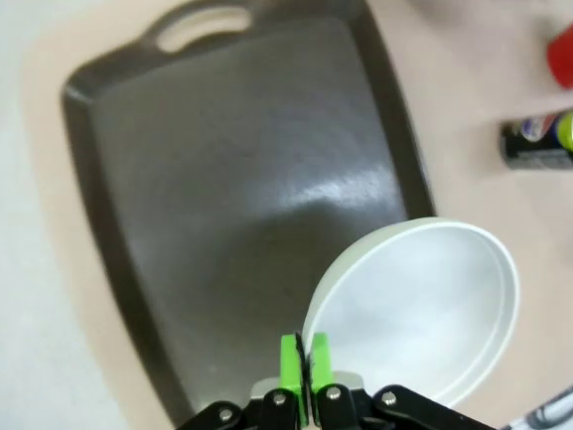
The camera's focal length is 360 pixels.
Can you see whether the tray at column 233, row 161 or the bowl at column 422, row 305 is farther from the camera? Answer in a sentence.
Given the tray at column 233, row 161 and the bowl at column 422, row 305, the farther one from the lens is the tray.
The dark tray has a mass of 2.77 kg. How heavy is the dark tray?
The dark tray has a mass of 2.77 kg.
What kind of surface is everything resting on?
A pale beige surface
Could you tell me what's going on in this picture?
A gripper with bright green fingertips is at the rim of a white bowl, beside a large dark tray, with a few other items at the right edge.
